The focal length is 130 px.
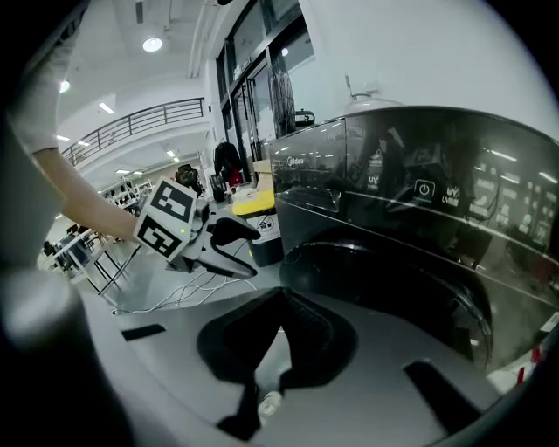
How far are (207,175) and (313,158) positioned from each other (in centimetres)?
511.3

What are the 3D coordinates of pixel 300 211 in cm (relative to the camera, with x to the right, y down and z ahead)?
(3.6, -2.2, 25.4)

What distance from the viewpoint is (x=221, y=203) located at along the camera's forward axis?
320.8cm

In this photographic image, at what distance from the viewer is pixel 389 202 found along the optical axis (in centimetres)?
11.2

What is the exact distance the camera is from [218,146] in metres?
2.560

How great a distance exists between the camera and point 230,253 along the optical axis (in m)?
1.311

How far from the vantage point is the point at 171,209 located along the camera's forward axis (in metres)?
0.129

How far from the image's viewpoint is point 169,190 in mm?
136

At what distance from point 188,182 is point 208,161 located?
212.3 cm

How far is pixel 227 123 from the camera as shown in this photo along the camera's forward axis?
10.130ft

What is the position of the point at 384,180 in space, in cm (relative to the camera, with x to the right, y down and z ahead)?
(10.3, -4.3, 10.9)

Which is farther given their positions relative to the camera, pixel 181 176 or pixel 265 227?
pixel 181 176

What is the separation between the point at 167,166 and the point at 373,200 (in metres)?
8.549

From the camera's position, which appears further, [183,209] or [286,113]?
[286,113]

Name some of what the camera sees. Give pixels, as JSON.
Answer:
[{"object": "door", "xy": [384, 280]}]

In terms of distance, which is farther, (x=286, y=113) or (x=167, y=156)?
(x=167, y=156)

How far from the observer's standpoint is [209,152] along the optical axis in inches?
162.70

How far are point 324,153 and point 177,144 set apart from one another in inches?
265.46
